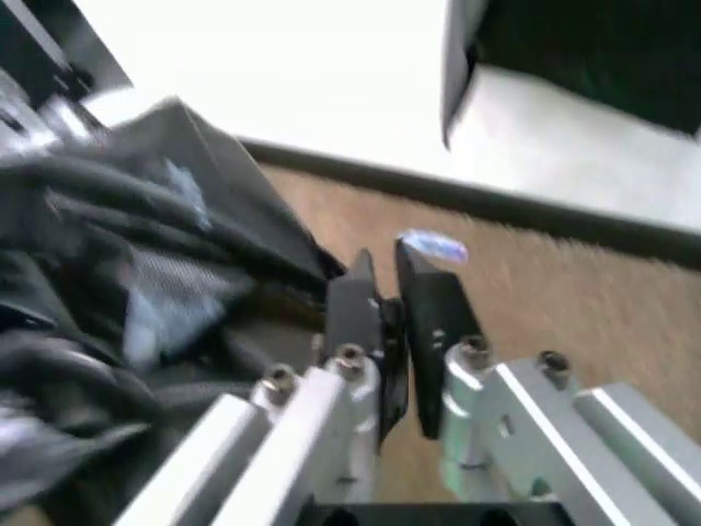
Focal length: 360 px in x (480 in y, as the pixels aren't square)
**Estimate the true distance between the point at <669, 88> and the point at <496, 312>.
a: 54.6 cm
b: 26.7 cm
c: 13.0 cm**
b

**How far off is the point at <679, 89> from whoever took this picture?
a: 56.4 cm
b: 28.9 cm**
b

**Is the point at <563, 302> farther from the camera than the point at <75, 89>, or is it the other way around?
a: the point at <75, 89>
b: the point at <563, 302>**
a

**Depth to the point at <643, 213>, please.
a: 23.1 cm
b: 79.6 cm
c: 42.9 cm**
c

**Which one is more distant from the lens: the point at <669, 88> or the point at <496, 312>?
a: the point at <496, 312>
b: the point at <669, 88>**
a

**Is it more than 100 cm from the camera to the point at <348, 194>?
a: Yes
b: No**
b

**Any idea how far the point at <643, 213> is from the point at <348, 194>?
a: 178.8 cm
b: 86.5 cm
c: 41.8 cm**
c

